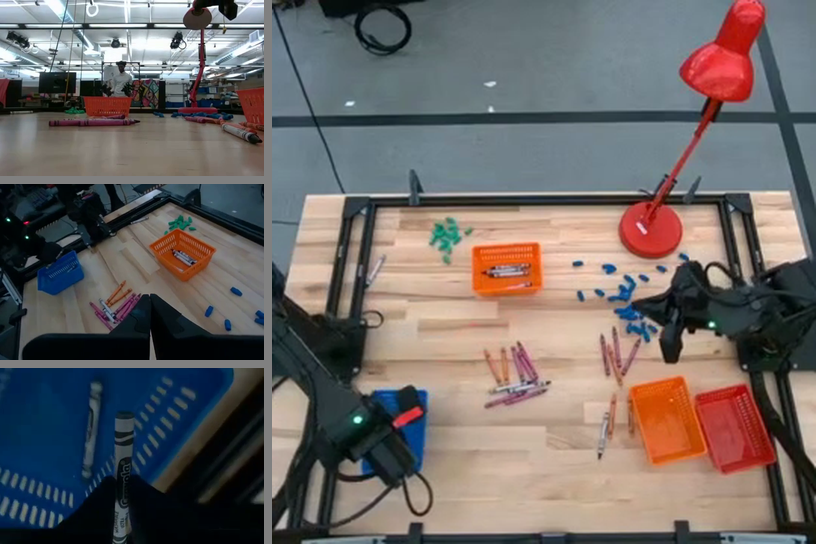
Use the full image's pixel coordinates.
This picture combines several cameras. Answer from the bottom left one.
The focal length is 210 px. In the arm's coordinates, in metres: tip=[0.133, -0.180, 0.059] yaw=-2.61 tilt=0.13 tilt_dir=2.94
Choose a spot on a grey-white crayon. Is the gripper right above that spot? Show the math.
Grey-white crayon: at (123, 461)
Where the gripper would land: (110, 438)
Error right in the image ≈ -0.003 m
Error up in the image ≈ 0.015 m, after correcting for the viewing angle (in raw pixels, the point is below the landing spot)
Image right, in the arm's axes = (cos(yaw), sin(yaw)) = (cos(-2.61), sin(-2.61)) = (-0.862, -0.507)
Image up, in the arm's axes = (-sin(yaw), cos(yaw)) = (0.507, -0.862)
Move = error right × image right + error up × image up = -0.003 × (-0.862, -0.507) + 0.015 × (0.507, -0.862) = (0.010, -0.011) m
Goal = tip + move = (0.133, -0.180) + (0.010, -0.011) = (0.143, -0.191) m
Length of the move = √(0.010² + (-0.011)²) = 0.015 m
Lined up (within 0.02 m)? 0.015 < 0.02, so yes
